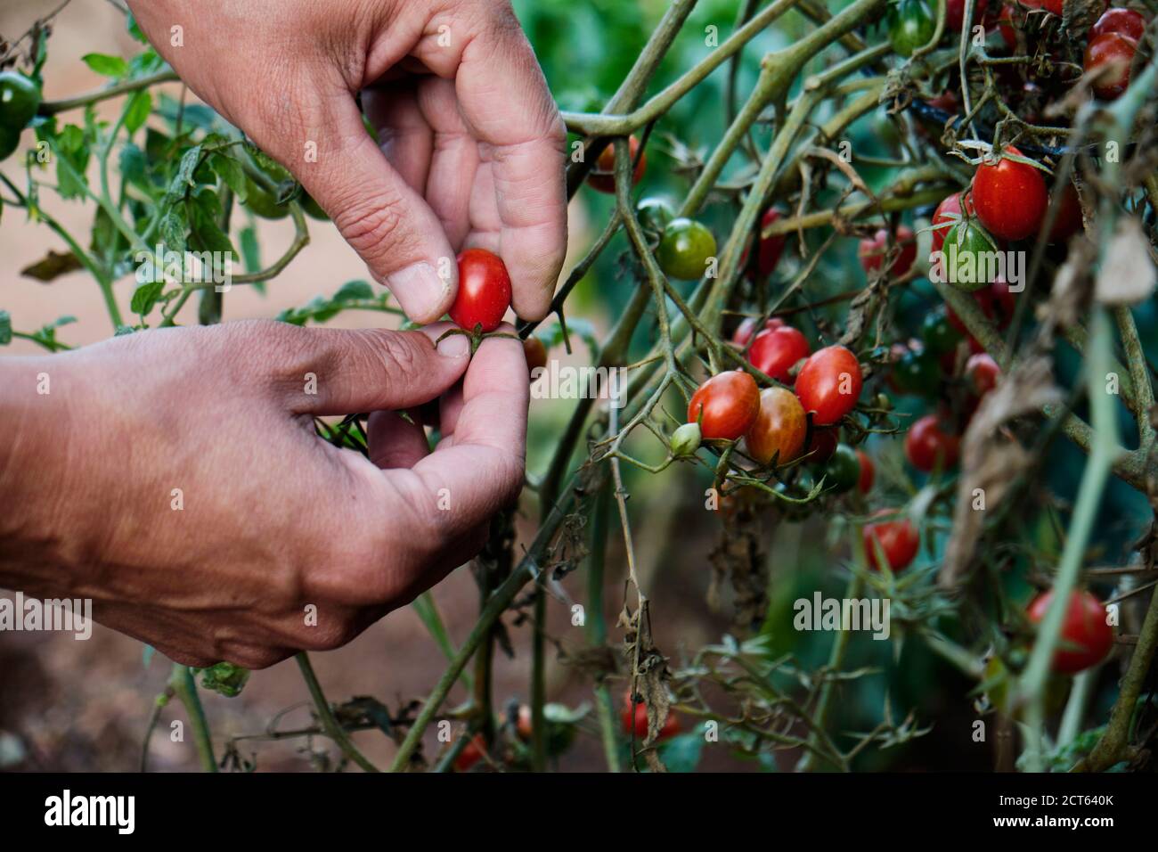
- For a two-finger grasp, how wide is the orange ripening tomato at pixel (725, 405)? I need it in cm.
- 2.0 centimeters
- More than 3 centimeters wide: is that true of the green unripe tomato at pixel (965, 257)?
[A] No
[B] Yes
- A
